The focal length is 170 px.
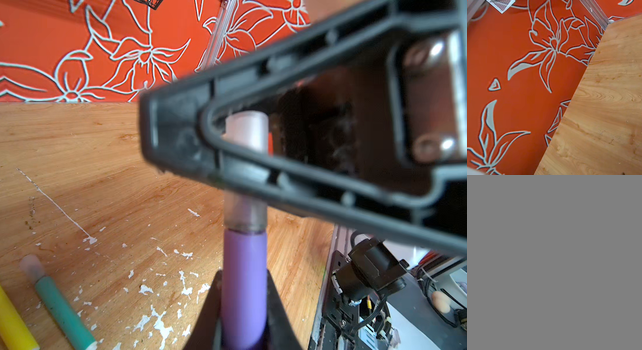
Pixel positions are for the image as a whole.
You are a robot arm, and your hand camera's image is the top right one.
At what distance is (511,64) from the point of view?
0.615m

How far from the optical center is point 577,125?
0.563m

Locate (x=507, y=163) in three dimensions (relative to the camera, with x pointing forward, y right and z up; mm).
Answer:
(628, -155, -250)

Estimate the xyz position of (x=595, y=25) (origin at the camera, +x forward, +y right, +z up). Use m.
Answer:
(0.772, 0.198, 0.274)

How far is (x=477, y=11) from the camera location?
56.1cm

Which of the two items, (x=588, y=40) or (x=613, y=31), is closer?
(x=613, y=31)

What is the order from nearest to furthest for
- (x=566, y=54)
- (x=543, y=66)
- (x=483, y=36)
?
(x=483, y=36) < (x=543, y=66) < (x=566, y=54)

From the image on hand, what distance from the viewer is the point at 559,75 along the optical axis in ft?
2.299

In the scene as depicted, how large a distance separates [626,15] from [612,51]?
19.2 cm

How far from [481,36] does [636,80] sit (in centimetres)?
48.8

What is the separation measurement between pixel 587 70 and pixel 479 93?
1.285ft

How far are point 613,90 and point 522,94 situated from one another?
323 millimetres

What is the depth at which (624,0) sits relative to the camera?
0.623m

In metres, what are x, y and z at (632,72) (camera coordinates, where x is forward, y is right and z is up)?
(0.481, 0.239, 0.043)

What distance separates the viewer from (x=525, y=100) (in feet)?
2.114

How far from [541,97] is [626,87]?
32.8 cm

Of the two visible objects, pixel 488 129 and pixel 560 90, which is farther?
pixel 560 90

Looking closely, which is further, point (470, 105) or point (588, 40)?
point (588, 40)

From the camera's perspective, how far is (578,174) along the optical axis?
0.459 m

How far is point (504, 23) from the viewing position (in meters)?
0.599

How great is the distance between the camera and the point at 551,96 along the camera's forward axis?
2.263 ft

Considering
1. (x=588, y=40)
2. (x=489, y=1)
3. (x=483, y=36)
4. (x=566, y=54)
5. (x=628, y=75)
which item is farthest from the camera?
(x=588, y=40)

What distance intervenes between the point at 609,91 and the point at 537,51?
0.303m
